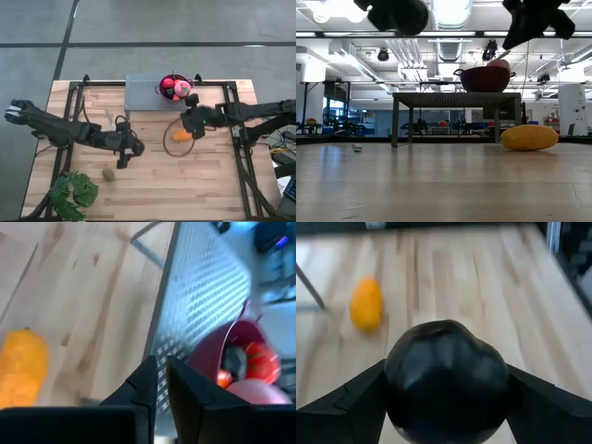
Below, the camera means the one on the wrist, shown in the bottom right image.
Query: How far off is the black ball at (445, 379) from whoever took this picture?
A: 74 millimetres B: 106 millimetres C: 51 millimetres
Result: A
